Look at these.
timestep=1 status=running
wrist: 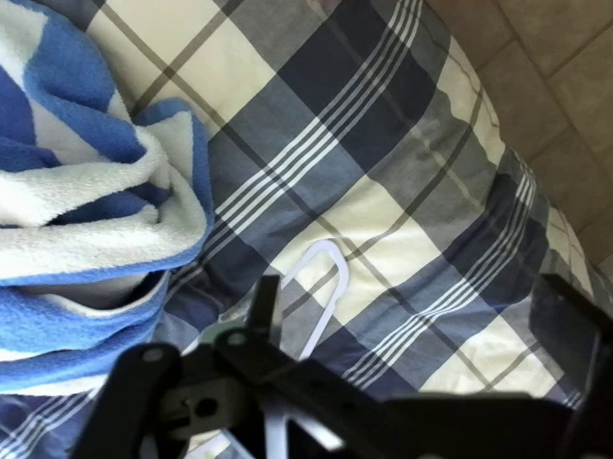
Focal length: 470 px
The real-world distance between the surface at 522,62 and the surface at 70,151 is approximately 112.2 cm.
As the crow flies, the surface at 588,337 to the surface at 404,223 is 43.3 cm.
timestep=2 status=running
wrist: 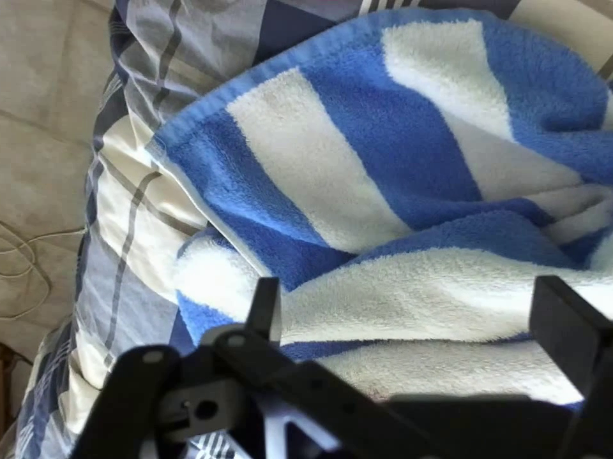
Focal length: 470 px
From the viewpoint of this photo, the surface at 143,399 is 9.3 cm away.
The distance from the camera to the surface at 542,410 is 9.1 cm.
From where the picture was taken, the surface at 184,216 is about 41.6 cm away.
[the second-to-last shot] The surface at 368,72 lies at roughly 51.5 cm from the camera.
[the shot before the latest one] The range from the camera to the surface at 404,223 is 55.5 cm.
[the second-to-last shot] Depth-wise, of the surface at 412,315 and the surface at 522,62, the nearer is the surface at 412,315.
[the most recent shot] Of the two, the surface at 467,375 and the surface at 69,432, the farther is the surface at 69,432.
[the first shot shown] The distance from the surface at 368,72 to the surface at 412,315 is 30.7 cm.
